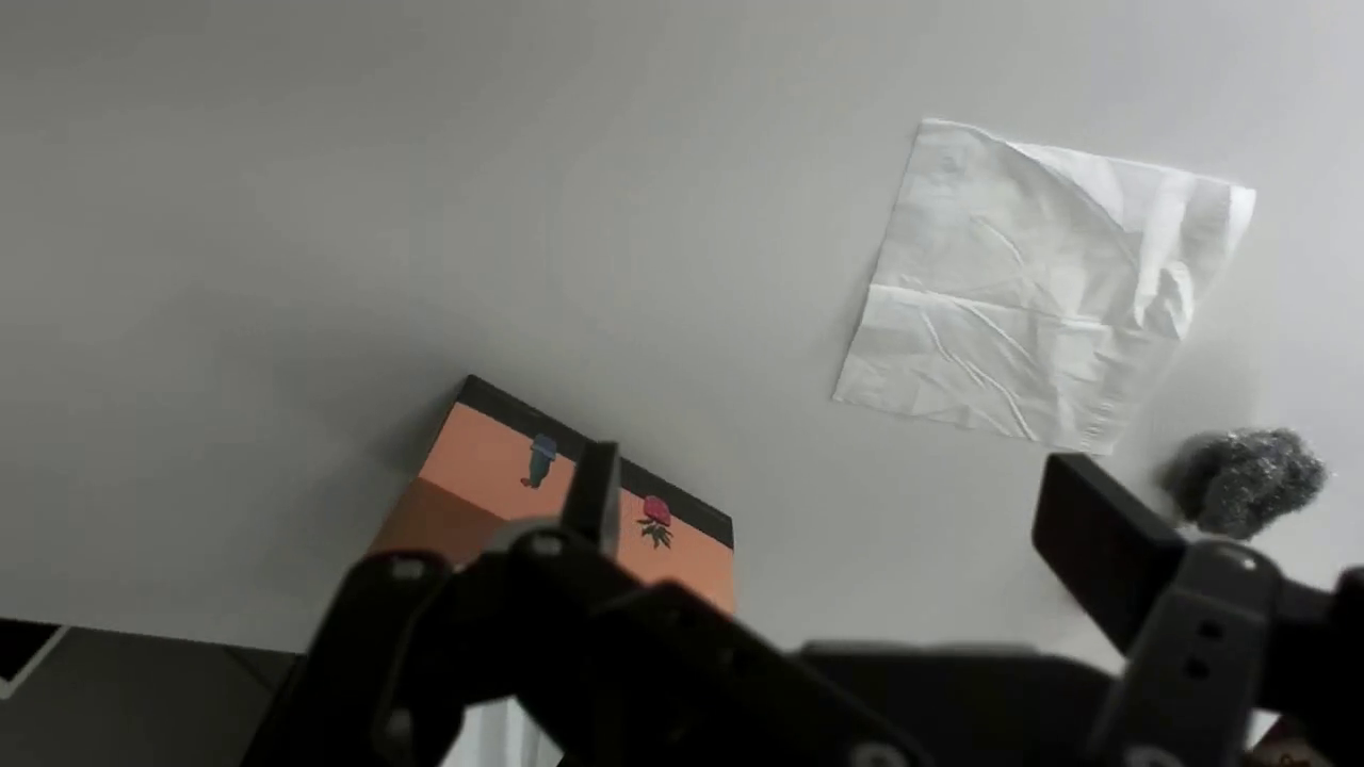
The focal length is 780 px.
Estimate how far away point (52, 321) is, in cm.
54.9
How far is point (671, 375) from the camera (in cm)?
56.2
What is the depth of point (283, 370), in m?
0.567
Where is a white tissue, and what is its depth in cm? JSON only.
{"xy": [1058, 248], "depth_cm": 50.3}
